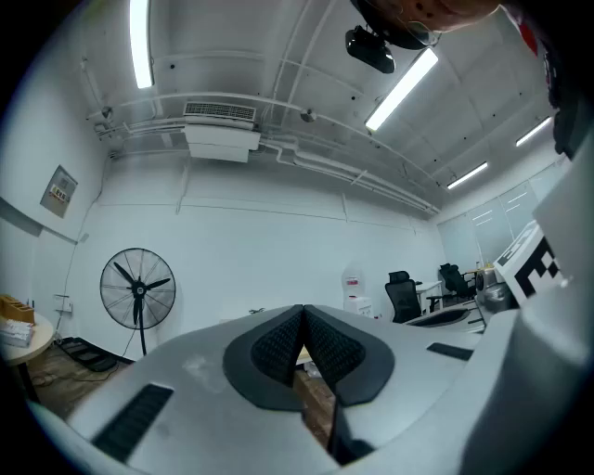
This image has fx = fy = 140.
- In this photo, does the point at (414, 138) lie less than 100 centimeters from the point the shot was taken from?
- no
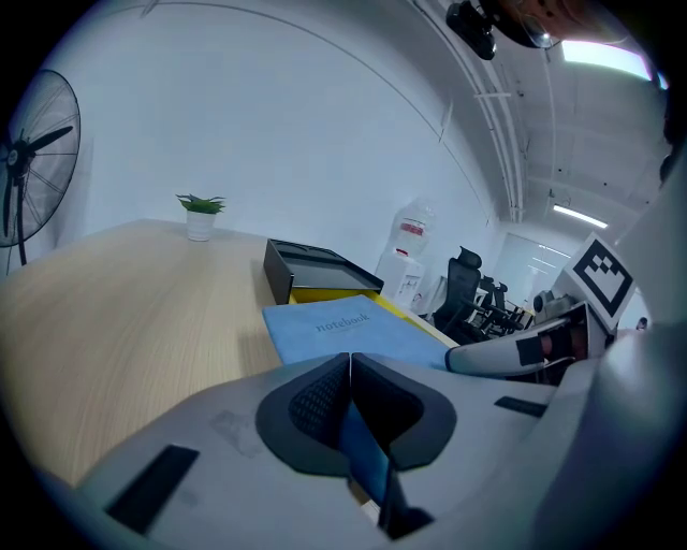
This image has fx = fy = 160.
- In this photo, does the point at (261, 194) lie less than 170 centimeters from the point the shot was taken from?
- yes
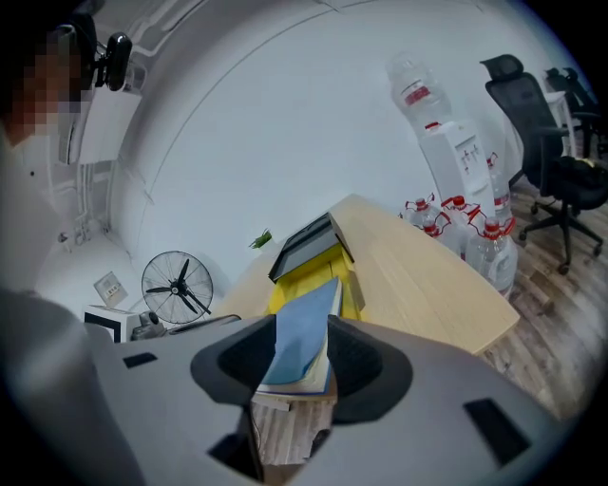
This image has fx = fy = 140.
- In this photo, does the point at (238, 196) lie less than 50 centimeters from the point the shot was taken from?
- no
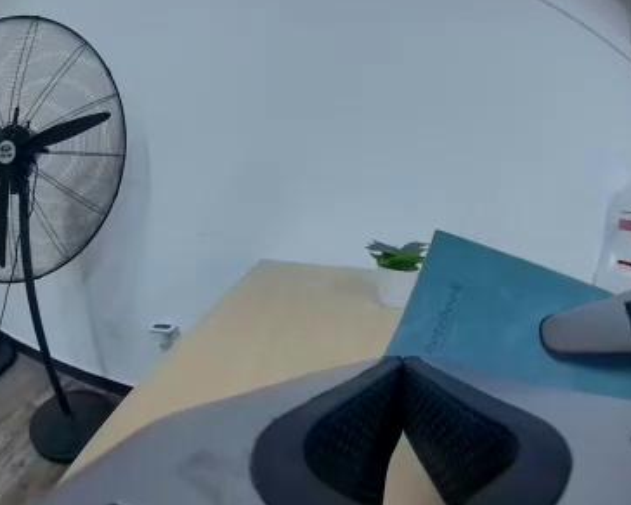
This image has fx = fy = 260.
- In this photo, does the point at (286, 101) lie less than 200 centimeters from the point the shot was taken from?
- yes
